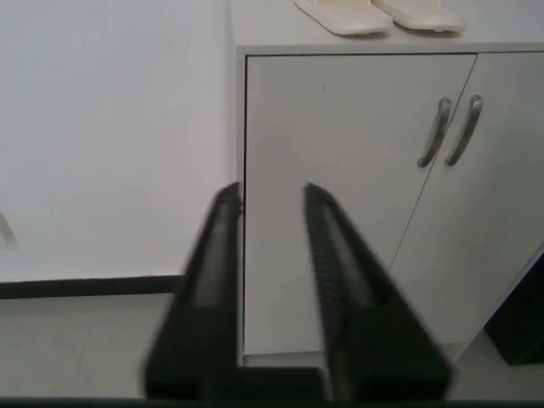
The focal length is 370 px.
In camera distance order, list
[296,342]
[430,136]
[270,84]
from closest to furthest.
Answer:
[270,84]
[430,136]
[296,342]

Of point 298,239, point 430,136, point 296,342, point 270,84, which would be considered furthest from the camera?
point 296,342

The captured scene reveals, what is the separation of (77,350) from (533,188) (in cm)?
95.5

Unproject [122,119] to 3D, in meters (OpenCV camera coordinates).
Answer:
(-0.277, -0.156, 0.661)

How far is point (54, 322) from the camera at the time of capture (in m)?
0.87

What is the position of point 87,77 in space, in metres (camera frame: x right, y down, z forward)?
(-0.317, -0.217, 0.607)

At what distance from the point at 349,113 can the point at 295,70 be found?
0.08 m

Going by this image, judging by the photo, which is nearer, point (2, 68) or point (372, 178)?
point (372, 178)

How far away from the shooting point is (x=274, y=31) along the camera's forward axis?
400 millimetres

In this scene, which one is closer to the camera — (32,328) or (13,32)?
(13,32)

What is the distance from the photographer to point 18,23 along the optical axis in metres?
0.54

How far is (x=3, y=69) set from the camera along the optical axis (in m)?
0.58

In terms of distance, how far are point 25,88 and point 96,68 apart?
13.2 cm

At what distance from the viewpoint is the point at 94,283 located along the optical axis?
902mm

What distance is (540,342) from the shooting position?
0.85 meters

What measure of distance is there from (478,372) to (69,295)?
104.8 centimetres

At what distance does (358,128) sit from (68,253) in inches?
29.28

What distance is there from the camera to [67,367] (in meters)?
0.80

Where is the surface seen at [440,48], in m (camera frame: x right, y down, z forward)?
(0.171, -0.160, 0.390)

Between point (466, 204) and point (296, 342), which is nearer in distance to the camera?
point (466, 204)

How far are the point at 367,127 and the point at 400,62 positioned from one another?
75 millimetres

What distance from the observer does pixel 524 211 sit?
0.56m

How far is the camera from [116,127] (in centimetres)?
66.8
